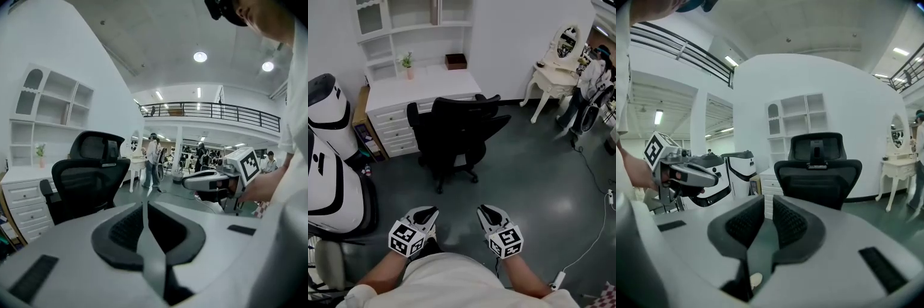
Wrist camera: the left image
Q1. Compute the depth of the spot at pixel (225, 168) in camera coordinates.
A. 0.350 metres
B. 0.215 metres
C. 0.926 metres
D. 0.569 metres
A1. B.

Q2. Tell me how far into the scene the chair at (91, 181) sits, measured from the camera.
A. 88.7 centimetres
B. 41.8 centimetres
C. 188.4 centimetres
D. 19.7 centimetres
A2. B.

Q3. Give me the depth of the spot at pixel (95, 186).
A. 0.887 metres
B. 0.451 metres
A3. B.

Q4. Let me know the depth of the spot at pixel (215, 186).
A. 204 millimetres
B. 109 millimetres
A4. A.

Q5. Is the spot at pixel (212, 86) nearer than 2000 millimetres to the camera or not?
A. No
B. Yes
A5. A.

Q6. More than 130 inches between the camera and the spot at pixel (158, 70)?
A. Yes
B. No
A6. A.

